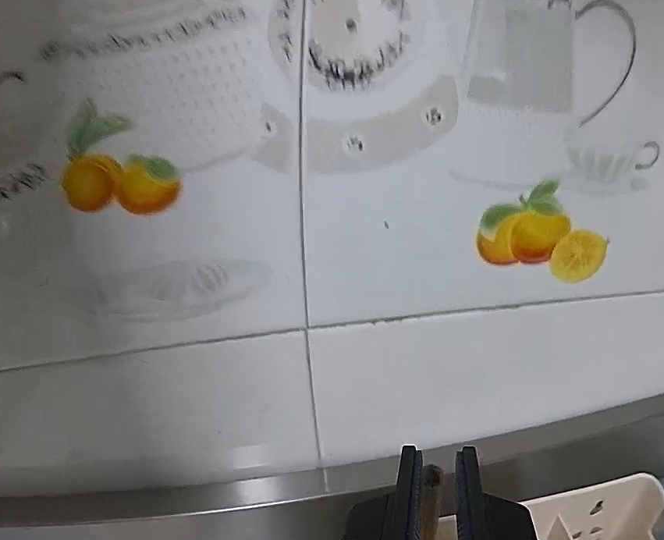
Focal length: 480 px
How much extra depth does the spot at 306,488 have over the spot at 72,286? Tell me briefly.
The spot at 306,488 is farther by 5.7 cm.
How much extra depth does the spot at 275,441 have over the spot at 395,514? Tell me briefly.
The spot at 275,441 is farther by 21.7 cm.
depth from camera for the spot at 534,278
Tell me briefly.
Looks like 28.6 cm.
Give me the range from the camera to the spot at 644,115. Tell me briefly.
I'd say 25.1 cm.
